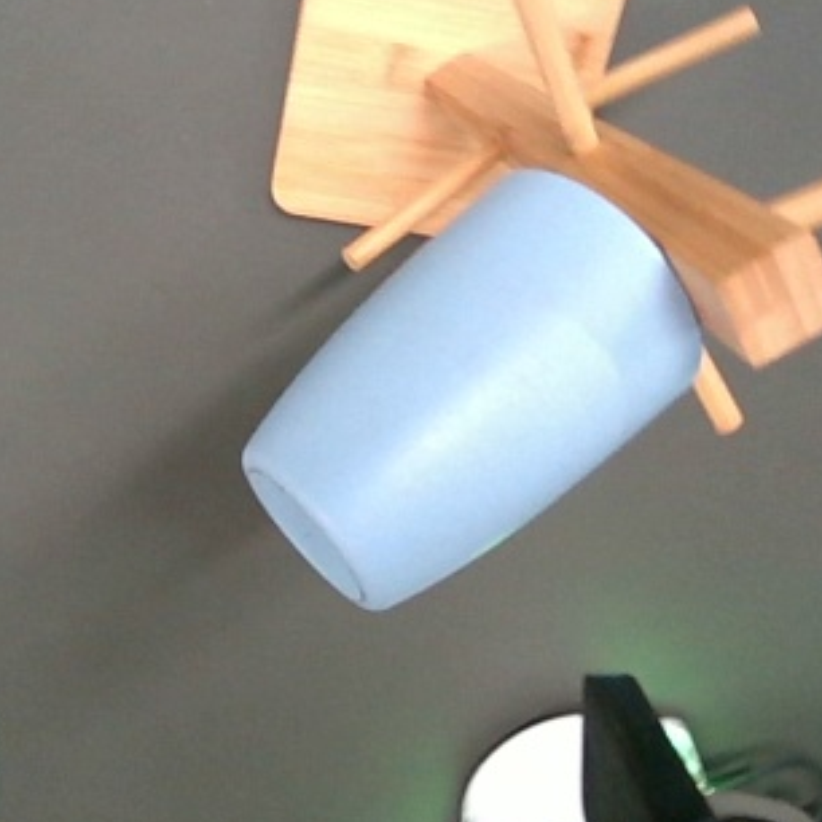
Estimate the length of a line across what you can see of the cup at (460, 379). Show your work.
True size ≈ 6.9 cm
Endpoints: (382, 288), (561, 496)
Size in pixels = √((561 − 382)² + (496 − 288)²) = 274 px
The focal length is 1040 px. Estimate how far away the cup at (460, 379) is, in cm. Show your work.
Distance from the camera = focal length × true size / size in pixels = 1040 × 6.9 / 274 = 26.2 cm
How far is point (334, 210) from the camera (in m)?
0.551
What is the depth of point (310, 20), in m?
0.513
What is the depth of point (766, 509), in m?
0.668
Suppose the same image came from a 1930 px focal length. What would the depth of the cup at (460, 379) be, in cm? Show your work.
Distance from the camera = focal length × true size / size in pixels = 1930 × 6.9 / 274 = 48.6 cm
